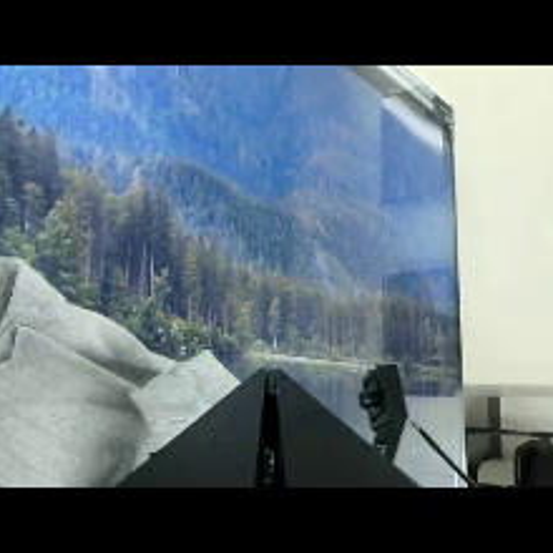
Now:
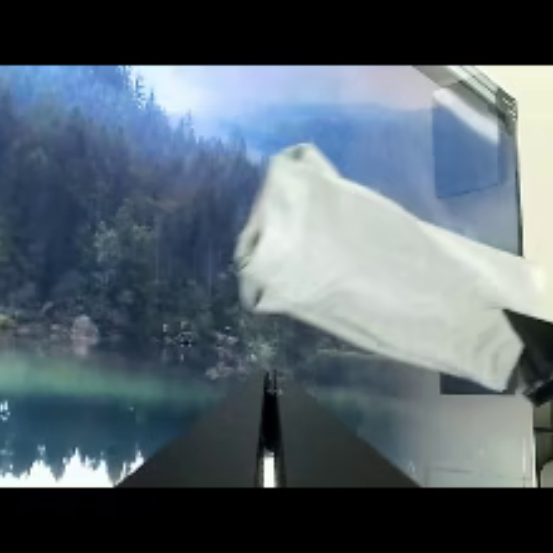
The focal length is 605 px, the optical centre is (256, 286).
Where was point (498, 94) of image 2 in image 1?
[436, 101]
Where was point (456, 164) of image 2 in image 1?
[395, 170]
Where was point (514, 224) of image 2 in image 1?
[451, 230]
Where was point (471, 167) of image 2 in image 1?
[410, 173]
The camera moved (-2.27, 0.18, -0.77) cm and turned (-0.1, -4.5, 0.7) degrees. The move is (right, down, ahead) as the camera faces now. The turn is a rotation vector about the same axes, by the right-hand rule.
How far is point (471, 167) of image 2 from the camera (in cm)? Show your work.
In image 1: (410, 173)
Lens distortion: small
With the camera's turn undone = (410, 173) rotated by (0.1, 4.5, -0.7) degrees = (460, 167)
Shift in x = 460 − 471 = -11 px
Pixels from centre = 460 − 256 = 204 px
Depth = (focal length × move right − pixels from centre × move ahead) ÷ shift = (605 × (-2.27) − 204 × (-0.77)) ÷ (-11) = (-1373.35 − (-157.08)) ÷ (-11) = -1216.27 ÷ (-11) = 110.6 cm
